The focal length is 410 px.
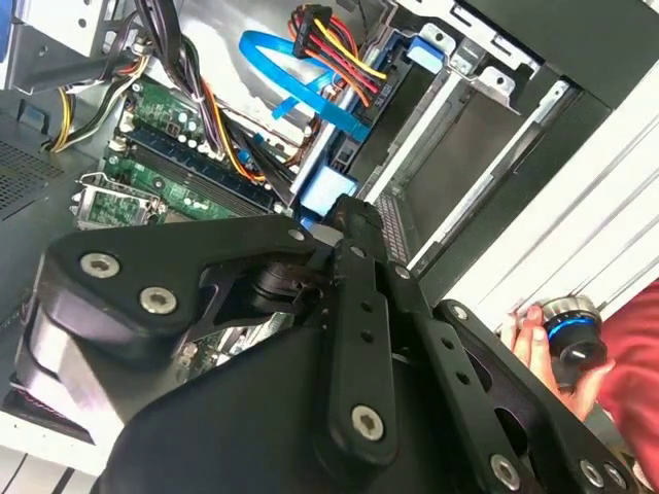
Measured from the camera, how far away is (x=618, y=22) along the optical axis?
0.17 metres

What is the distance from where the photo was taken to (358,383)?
0.07 m

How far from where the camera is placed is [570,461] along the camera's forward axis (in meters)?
0.08

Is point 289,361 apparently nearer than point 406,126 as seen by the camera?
Yes

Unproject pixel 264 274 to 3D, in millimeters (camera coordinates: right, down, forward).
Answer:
(-17, 8, 111)

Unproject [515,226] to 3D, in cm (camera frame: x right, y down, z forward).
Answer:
(18.9, -1.7, 40.9)

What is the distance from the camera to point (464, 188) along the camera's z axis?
0.26 m

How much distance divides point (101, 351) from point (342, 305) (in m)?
0.05

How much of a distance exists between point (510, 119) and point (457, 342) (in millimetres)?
160

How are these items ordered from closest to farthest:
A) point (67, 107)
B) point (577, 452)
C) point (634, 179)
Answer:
point (577, 452) < point (67, 107) < point (634, 179)

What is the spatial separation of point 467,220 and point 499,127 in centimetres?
7.6

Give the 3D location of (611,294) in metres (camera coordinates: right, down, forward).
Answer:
(0.311, 0.056, 0.444)

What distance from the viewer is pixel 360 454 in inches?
2.33

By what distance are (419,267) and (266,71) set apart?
13.1 cm

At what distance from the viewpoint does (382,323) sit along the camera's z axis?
0.299 feet

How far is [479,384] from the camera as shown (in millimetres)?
87

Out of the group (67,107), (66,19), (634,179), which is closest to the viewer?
(66,19)

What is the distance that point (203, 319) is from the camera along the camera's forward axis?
0.10 metres

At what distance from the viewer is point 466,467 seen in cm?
6.7

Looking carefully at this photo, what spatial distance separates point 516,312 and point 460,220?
0.30m

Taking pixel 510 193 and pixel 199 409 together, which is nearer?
pixel 199 409

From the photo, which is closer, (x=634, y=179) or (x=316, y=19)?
(x=316, y=19)
